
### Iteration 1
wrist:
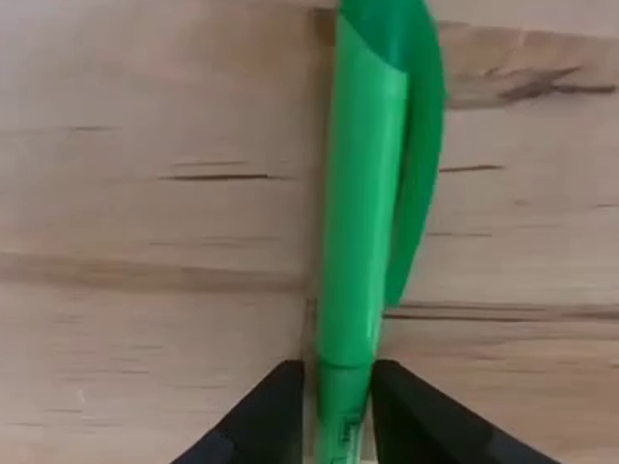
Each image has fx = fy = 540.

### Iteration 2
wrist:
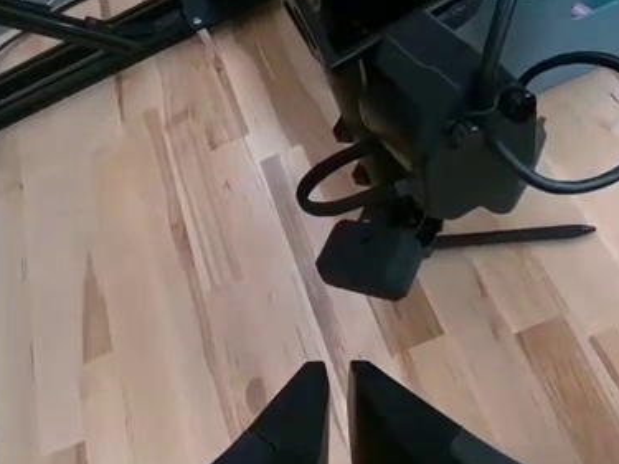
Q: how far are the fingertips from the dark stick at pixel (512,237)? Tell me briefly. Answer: Estimated at 35.6 centimeters.
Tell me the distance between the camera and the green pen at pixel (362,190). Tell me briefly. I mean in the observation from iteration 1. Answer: 8.5 centimeters from the camera.
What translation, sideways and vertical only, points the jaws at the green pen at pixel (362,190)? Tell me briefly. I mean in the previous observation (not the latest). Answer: Roughly 0.1 centimeters right and 4.1 centimeters up.
